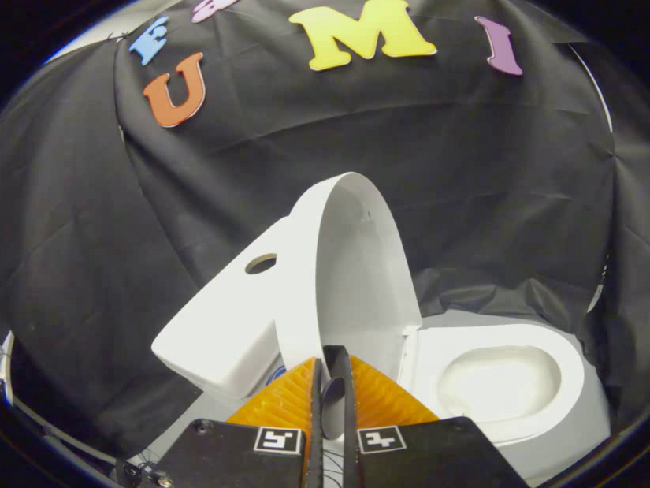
**How far away from the viewer does the square marker at (278, 440) sit?
A: 10.8 centimetres
B: 2.9 centimetres
C: 20.9 centimetres
D: 5.6 centimetres**
D

**How far away from the viewer does pixel (448, 247) sit?
A: 92.4 centimetres
B: 151.4 centimetres**
A

**How far away from the viewer does pixel (205, 154) sit?
A: 86.1 centimetres
B: 124.1 centimetres**
A

**How far away from the viewer does pixel (510, 175) sit?
A: 276.9 centimetres
B: 68.6 centimetres
C: 34.1 centimetres
D: 137.8 centimetres**
B

**How far away from the viewer does pixel (125, 207) sit?
A: 84.8 centimetres
B: 165.8 centimetres
C: 43.3 centimetres
D: 324.4 centimetres**
A

